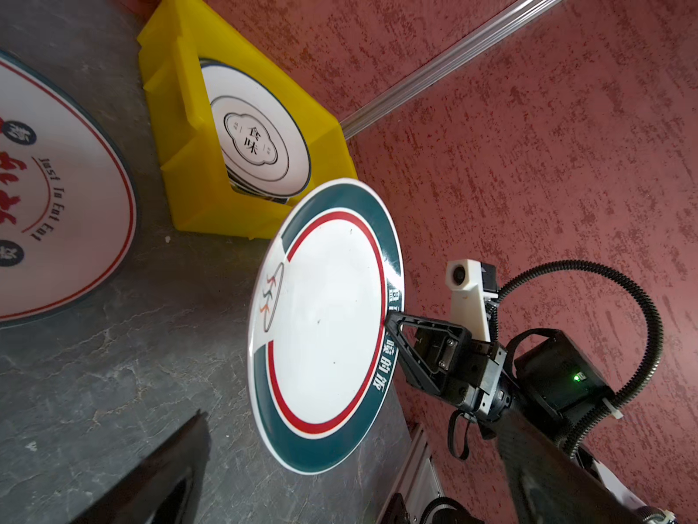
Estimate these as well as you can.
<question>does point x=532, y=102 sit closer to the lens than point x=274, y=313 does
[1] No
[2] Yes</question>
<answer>1</answer>
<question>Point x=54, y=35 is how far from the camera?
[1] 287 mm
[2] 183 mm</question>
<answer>1</answer>
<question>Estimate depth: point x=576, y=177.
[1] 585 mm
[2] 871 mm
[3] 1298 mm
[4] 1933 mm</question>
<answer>1</answer>
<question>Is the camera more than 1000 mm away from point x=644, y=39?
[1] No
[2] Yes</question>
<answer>1</answer>
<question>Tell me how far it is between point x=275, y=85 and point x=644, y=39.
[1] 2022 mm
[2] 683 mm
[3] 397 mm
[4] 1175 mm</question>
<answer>2</answer>
